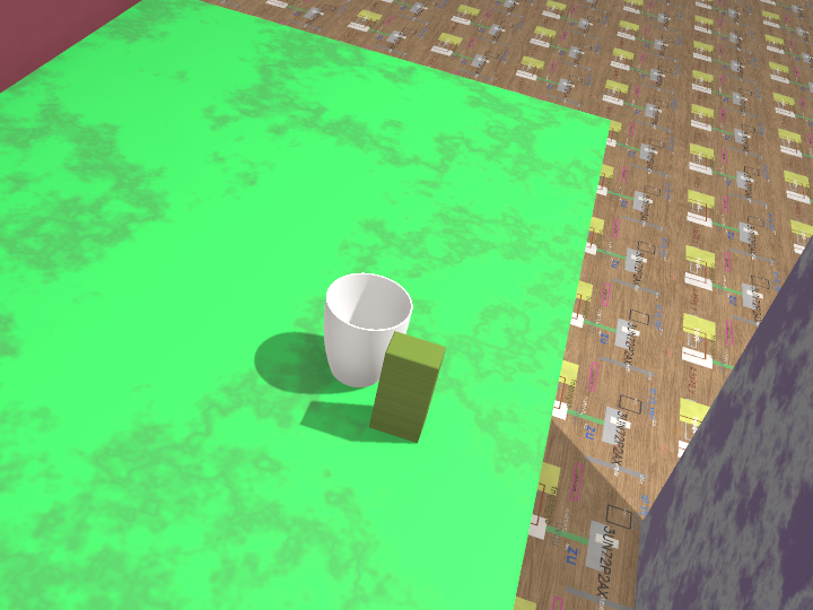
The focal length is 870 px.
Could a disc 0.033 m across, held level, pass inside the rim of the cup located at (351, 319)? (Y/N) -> Y
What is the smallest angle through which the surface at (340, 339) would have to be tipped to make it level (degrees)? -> 87 deg
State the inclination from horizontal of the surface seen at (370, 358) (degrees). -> 83 deg
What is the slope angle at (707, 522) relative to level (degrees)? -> 90 deg
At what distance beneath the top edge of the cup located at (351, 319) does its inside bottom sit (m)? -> 0.077 m
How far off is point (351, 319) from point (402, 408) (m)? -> 0.113 m
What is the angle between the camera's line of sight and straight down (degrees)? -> 50 deg
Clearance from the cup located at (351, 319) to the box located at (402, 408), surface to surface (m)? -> 0.010 m
